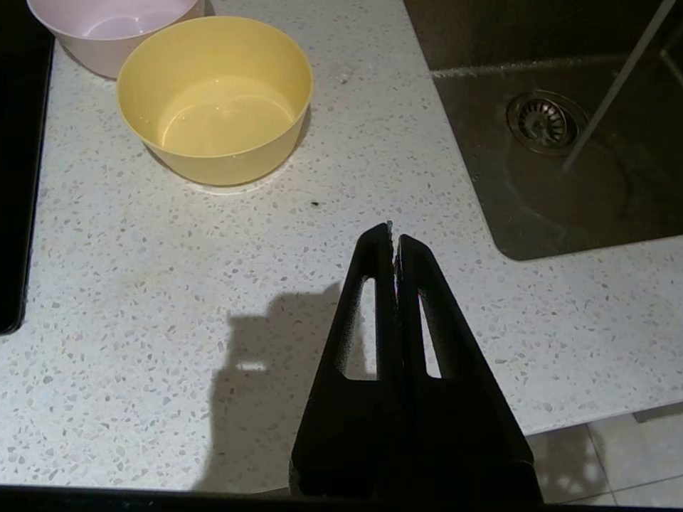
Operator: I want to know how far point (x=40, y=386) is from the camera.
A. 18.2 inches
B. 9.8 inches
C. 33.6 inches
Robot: B. 9.8 inches
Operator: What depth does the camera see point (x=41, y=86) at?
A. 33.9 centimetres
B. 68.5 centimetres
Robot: A. 33.9 centimetres
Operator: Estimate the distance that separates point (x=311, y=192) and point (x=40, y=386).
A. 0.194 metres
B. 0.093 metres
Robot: A. 0.194 metres
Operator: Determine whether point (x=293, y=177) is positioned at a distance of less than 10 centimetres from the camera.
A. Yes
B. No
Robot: B. No
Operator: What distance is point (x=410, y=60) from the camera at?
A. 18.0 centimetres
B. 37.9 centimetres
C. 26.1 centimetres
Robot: B. 37.9 centimetres
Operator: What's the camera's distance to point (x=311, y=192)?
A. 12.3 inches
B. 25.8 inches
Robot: A. 12.3 inches
